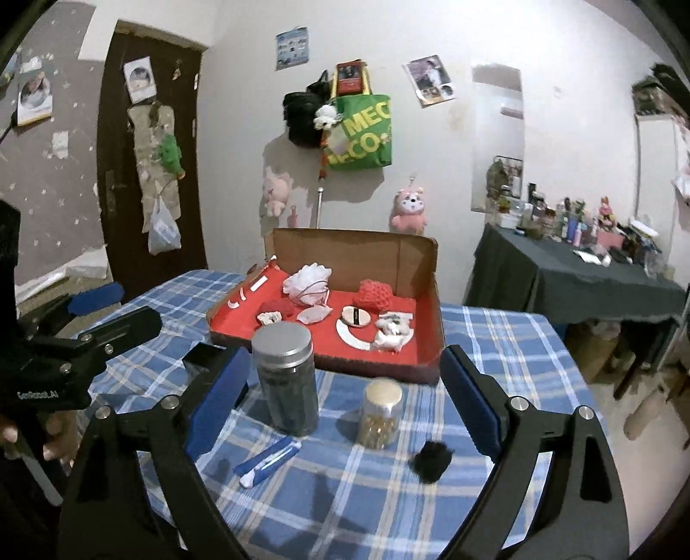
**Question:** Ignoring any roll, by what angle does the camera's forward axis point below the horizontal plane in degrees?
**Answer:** 24°.

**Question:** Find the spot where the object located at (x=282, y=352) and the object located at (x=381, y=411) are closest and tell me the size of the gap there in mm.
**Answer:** 47 millimetres.

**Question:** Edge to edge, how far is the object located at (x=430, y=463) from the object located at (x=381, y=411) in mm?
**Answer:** 29 millimetres.

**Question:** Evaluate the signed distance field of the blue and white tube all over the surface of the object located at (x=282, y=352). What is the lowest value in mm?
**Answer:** 9 millimetres.

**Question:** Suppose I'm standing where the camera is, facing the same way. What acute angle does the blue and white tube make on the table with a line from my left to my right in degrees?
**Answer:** 46°.

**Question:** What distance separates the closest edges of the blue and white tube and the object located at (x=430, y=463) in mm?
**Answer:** 117 millimetres.

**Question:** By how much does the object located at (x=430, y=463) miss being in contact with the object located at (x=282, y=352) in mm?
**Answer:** 111 millimetres.

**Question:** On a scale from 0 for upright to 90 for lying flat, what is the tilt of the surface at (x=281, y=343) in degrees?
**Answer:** 87°.

